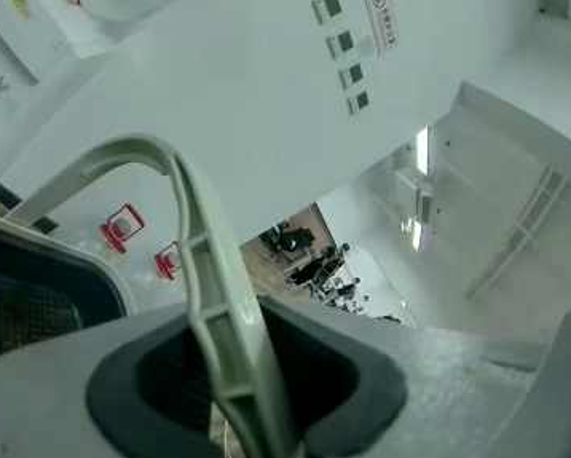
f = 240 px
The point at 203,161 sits 817 mm from the camera.
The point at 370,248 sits 6262 mm from the camera.
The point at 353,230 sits 5919 mm from the camera.
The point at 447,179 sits 3914 mm from the camera.
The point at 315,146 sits 968 mm from the camera.
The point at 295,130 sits 874 mm from the camera.
